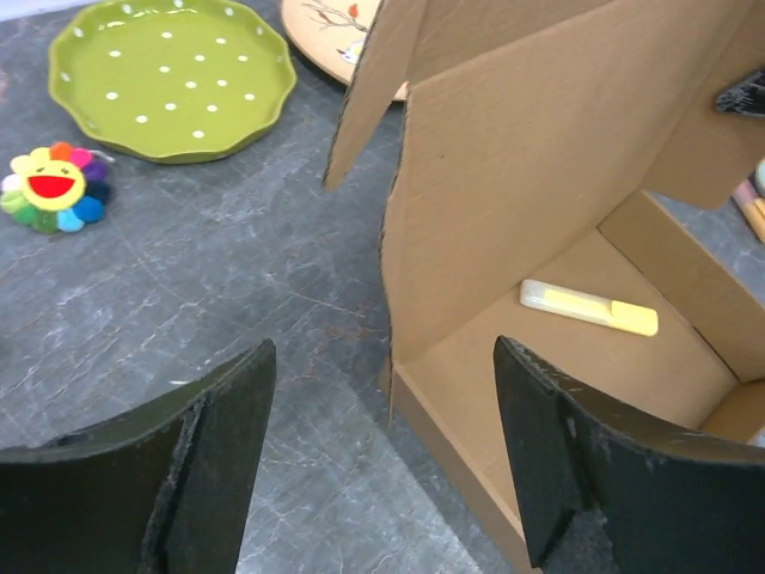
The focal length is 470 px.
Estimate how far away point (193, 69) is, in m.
0.41
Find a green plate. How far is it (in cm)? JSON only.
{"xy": [165, 80], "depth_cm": 40.4}
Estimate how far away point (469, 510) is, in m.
0.32
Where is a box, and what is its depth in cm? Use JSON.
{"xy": [554, 110], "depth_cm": 20.5}
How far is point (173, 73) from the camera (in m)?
0.41
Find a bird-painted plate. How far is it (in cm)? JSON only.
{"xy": [328, 30], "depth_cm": 46.5}
